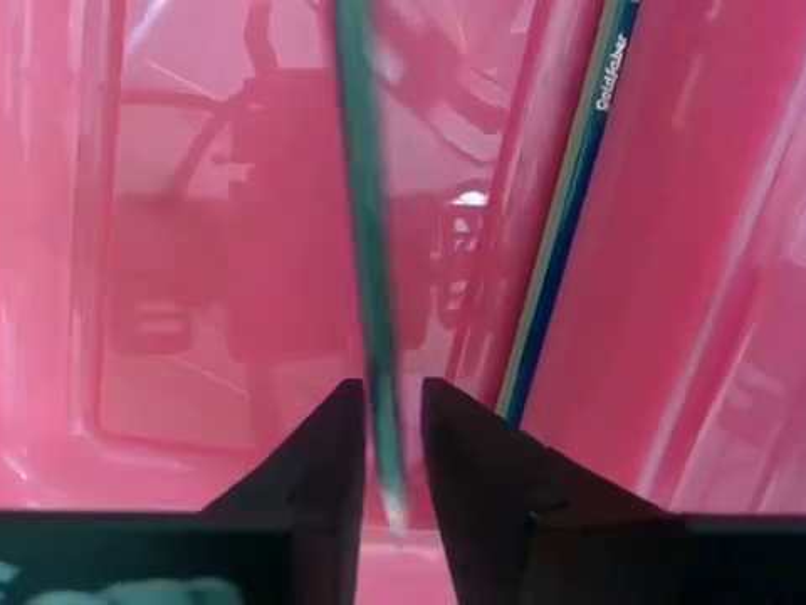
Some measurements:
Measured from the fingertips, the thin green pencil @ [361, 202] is 4 centimeters away.
